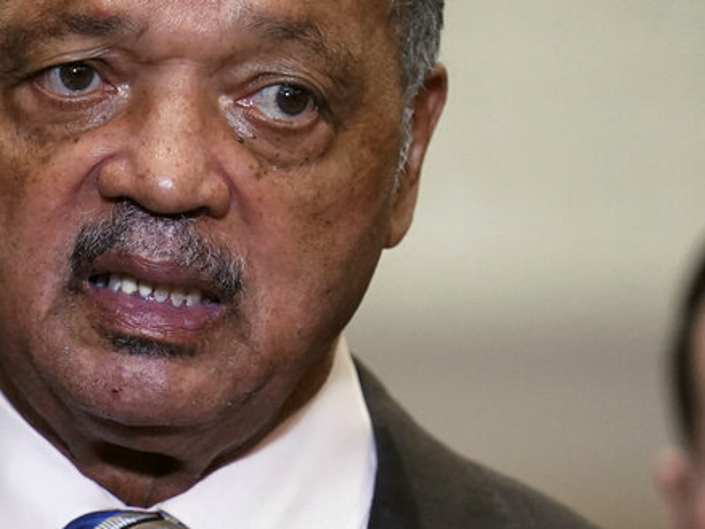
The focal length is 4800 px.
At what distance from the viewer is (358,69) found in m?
5.02

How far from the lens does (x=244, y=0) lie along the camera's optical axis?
4816 millimetres

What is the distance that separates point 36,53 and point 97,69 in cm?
7

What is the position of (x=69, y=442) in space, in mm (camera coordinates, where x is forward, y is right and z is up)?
(5226, -308, -194)

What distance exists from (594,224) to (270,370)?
8964 mm

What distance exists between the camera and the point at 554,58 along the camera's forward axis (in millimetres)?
13911

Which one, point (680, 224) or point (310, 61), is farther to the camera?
point (680, 224)

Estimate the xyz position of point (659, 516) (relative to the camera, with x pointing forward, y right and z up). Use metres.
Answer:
(13.88, 0.88, -0.73)

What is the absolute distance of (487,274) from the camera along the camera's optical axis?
1372cm

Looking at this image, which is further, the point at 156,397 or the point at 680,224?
the point at 680,224

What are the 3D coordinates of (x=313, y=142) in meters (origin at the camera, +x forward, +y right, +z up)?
(4.97, -0.04, 0.13)

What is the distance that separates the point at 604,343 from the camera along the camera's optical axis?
13.8 meters

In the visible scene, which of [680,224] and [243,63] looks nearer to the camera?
[243,63]

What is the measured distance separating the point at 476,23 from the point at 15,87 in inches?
349

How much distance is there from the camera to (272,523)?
5.23 meters

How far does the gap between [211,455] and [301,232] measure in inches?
15.0

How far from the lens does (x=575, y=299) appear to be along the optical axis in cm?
1391

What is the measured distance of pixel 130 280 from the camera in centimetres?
485

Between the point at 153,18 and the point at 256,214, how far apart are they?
0.25 metres

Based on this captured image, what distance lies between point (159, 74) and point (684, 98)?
9282 millimetres

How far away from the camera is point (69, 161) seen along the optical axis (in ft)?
15.9
